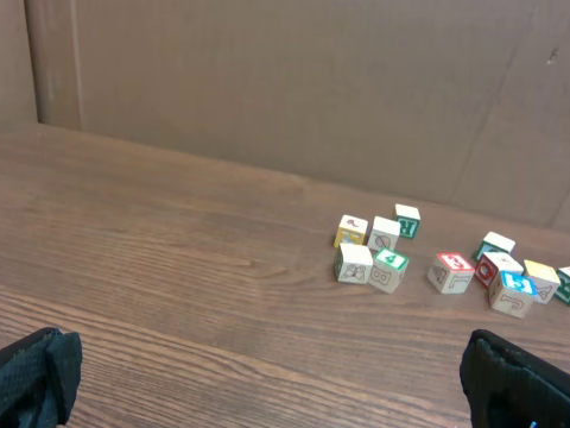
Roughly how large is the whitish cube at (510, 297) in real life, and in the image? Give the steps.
Physical size ≈ 4.1 cm
Edge pixels: (506, 313), (518, 275)
Size in pixels = √((518 - 506)² + (313 - 275)²) = 40 px
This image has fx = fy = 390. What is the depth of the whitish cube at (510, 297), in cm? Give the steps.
Depth = focal length · physical size / size in pixels = 390 · 4.1 / 40 = 40.0 cm
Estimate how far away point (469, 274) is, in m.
0.395
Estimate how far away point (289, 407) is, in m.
0.270
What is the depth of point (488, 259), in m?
0.421
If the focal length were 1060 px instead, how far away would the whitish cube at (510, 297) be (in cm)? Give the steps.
Depth = focal length · physical size / size in pixels = 1060 · 4.1 / 40 = 108.7 cm
